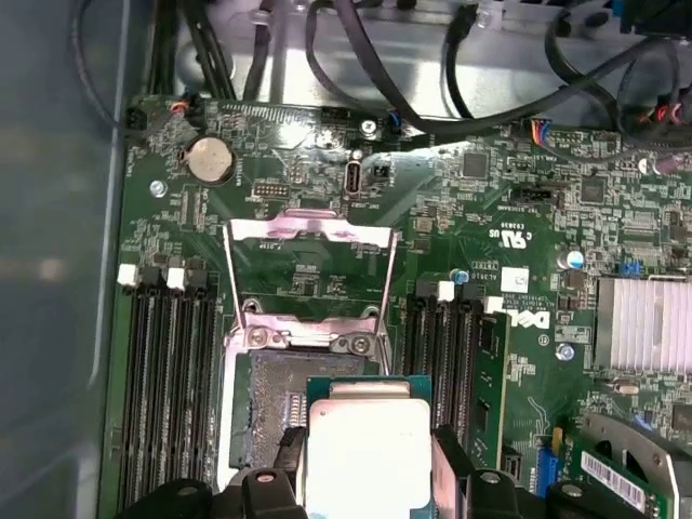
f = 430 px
So how far away from us is the spot at pixel (x=541, y=223) in this picture? [inches] Roughly is fine. Digits only.
8
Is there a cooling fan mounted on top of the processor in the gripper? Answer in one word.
No
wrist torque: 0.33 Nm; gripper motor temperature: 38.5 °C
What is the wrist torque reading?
The wrist torque reading is 0.33 Nm.
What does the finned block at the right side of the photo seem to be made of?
Silvery metal
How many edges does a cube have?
A cube has 12 edges.
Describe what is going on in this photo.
A black gripper is holding a processor over a green Dell circuit board inside a computer case. An open socket frame sits just beyond the gripper, with memory slots on both sides. Black cables run across the top of the scene.
